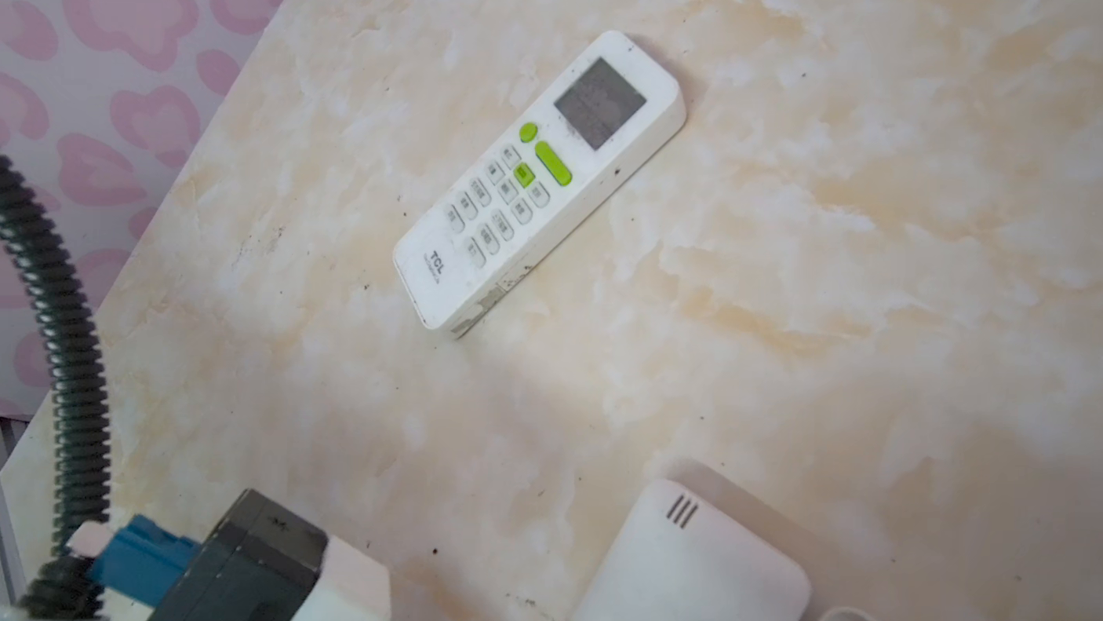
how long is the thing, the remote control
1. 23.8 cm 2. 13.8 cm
2.

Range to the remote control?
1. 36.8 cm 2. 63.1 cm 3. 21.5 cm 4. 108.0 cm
3.

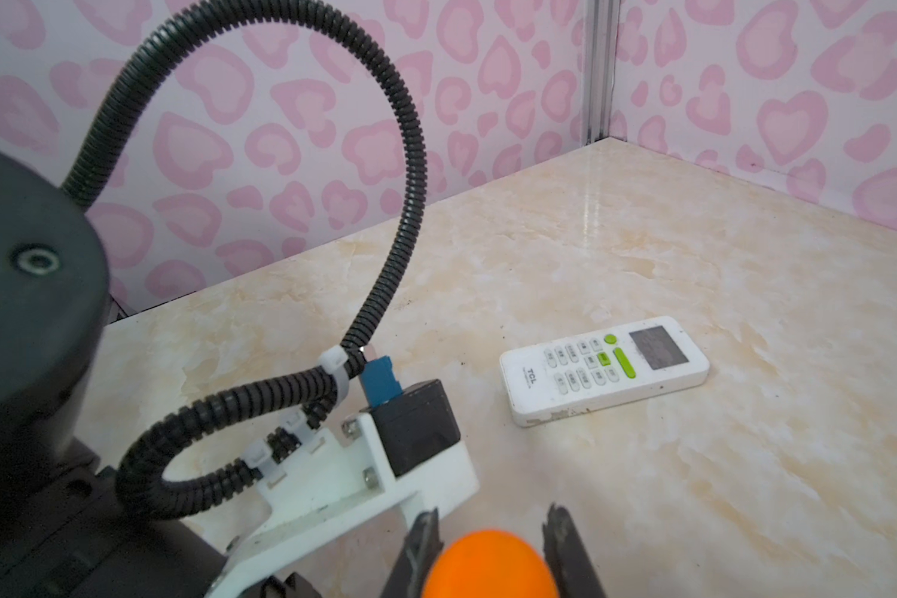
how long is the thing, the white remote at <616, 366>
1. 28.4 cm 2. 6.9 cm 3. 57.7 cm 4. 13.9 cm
4.

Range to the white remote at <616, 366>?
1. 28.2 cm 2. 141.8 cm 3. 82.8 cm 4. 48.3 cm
1.

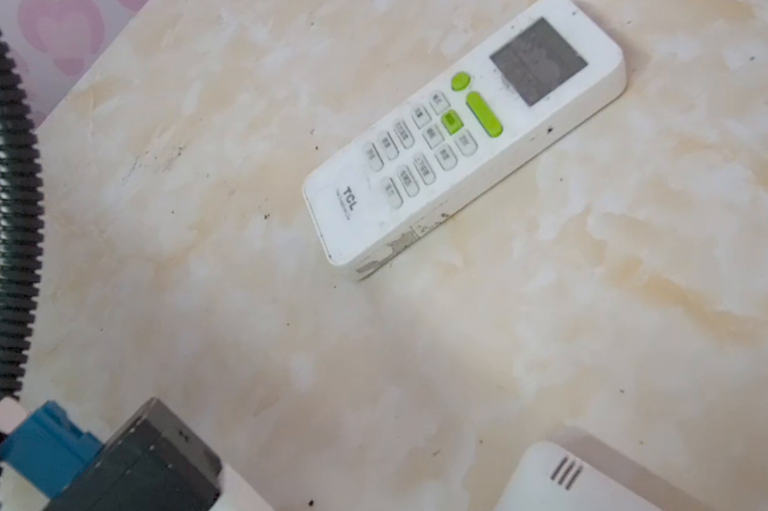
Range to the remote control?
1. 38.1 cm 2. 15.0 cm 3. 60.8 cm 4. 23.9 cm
4.

